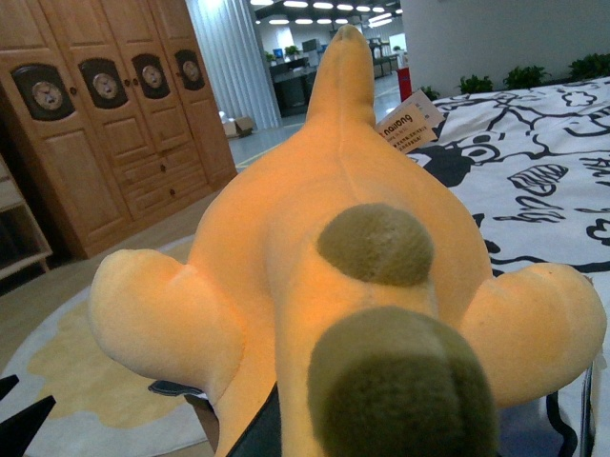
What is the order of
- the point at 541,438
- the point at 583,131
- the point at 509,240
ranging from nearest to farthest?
the point at 541,438 < the point at 509,240 < the point at 583,131

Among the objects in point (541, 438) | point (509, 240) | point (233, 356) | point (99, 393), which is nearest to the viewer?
point (233, 356)

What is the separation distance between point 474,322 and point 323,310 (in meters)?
0.072

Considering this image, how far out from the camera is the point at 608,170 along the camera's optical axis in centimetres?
53.0

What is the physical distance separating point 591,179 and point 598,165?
8.4 cm

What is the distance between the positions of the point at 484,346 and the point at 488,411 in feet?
0.219

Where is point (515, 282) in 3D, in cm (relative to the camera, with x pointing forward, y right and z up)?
(13.0, 7.3, -1.7)

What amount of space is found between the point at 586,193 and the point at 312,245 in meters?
0.536

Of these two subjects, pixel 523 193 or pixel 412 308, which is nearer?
pixel 412 308

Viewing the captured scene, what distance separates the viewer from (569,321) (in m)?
0.119

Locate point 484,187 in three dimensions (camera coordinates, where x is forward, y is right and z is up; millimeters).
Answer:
(569, 271, 68)

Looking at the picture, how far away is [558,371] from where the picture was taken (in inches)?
4.59

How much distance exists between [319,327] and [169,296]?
81 millimetres

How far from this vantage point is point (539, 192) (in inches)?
19.81

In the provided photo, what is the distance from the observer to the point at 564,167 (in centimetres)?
57.4

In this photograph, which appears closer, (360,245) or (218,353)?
(360,245)

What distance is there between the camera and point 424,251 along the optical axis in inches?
2.75

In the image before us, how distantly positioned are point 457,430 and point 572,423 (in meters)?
0.235

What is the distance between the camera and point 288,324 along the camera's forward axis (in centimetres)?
7.3

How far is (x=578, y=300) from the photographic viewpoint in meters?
0.123

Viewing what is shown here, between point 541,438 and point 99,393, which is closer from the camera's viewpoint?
point 541,438

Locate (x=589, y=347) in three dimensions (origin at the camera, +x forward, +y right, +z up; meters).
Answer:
(0.119, 0.090, -0.036)

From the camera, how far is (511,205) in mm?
487
